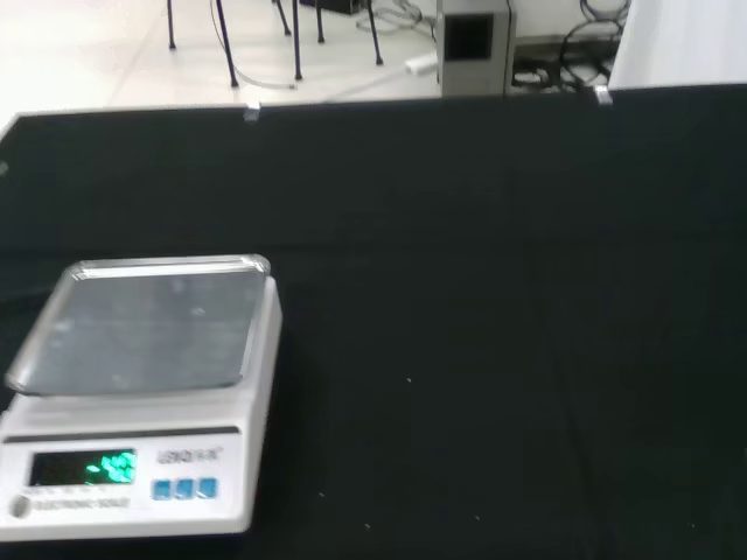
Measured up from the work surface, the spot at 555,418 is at 0.0 inches.
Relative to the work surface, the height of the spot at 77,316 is 2.9 inches.
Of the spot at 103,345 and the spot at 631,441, the spot at 631,441 is lower.
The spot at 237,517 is 1.2 inches above the work surface.
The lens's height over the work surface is 19.2 inches.
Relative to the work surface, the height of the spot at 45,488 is 1.7 inches.
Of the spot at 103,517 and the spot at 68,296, the spot at 103,517 is lower.
